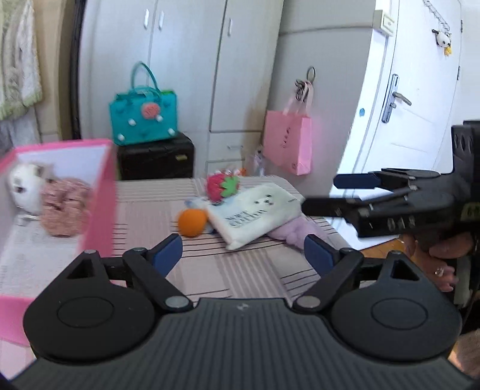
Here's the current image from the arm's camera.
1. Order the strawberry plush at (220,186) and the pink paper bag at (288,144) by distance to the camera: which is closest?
The strawberry plush.
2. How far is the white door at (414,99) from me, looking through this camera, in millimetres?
772 millimetres.
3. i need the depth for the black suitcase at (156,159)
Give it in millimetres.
913 millimetres.
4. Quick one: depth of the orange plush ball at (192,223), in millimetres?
303 millimetres.
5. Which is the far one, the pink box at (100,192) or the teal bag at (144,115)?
The teal bag.
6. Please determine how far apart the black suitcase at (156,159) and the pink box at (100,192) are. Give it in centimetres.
73.1 centimetres.
